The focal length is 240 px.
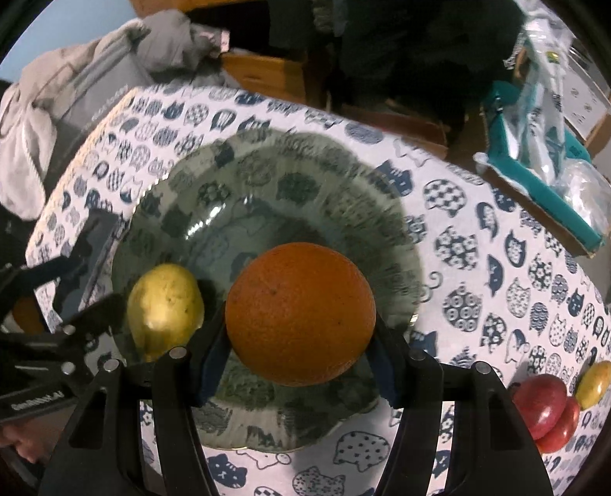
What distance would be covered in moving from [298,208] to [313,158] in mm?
53

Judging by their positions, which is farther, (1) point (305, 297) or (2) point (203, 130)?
(2) point (203, 130)

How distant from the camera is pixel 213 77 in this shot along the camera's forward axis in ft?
1.939

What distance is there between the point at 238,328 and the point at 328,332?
0.107 ft

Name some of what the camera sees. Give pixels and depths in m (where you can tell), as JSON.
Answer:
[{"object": "teal tray", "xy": [541, 189]}, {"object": "yellow-green fruit", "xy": [165, 306], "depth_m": 0.142}, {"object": "clear glass bowl", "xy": [327, 197]}]

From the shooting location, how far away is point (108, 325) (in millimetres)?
99

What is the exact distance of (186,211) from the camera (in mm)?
229

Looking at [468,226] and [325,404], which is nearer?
[325,404]

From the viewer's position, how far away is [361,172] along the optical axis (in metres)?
0.211

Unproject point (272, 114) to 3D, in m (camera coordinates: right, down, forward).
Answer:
(-0.035, -0.148, 0.235)

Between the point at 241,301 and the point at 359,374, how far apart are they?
115 mm

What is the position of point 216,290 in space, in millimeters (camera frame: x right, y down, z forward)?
(-78, 38, 200)

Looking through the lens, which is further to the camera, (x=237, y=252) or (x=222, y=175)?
(x=222, y=175)

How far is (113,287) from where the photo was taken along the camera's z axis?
0.164 metres

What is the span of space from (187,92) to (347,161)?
264 millimetres

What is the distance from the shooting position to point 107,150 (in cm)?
26.6

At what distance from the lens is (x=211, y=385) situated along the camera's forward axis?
68 mm

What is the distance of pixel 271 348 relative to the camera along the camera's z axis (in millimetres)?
78
